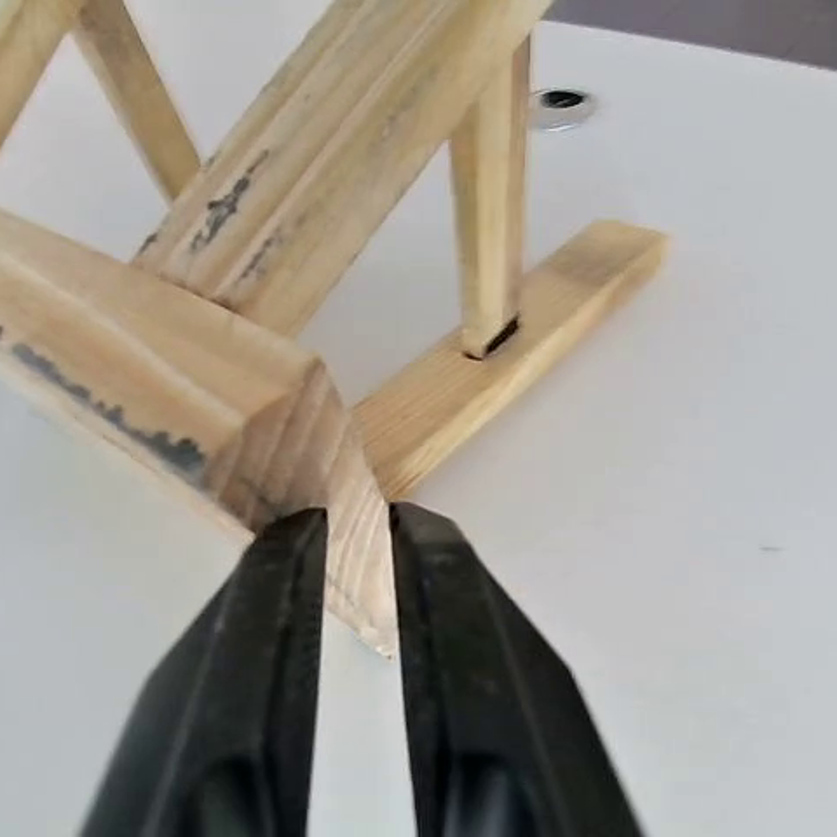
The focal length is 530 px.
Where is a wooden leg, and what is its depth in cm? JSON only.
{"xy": [108, 39], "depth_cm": 17.7}
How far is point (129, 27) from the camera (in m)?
0.179
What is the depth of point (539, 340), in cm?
21.6
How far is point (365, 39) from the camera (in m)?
0.107
